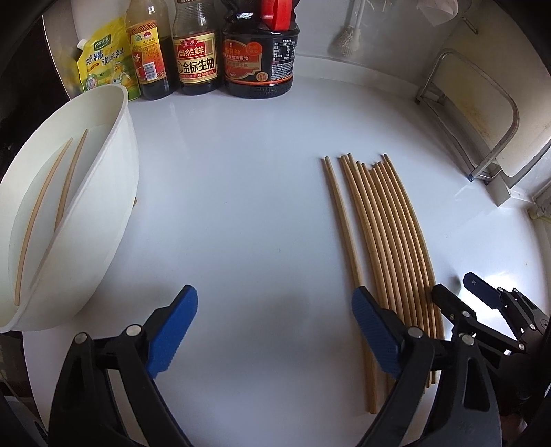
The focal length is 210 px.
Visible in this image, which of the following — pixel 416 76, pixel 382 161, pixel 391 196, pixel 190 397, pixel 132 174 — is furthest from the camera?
pixel 416 76

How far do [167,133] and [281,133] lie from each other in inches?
5.36

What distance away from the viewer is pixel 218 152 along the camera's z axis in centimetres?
19.8

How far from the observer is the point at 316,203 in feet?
0.590

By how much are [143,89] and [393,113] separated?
15.96 inches

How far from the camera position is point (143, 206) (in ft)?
0.546

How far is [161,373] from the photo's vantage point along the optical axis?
0.110 meters

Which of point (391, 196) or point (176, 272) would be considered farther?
point (391, 196)

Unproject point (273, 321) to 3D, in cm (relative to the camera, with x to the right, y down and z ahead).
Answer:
(-0.1, 6.3, 13.6)

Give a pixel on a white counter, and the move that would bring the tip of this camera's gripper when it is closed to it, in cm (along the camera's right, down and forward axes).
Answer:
(240, 206), offset (-2.8, -5.5, 4.3)

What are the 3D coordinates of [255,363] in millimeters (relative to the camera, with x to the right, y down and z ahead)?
(-13, 91, 122)

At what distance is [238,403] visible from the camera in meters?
0.108

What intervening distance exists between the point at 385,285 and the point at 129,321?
0.205 metres

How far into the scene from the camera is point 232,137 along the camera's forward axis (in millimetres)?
210

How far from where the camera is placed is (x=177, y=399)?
10.3cm

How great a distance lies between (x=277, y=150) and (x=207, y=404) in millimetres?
232

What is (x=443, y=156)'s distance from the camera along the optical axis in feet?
0.792

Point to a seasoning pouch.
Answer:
(103,62)

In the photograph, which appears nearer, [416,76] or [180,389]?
[180,389]

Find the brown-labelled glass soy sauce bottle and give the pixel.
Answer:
[195, 51]
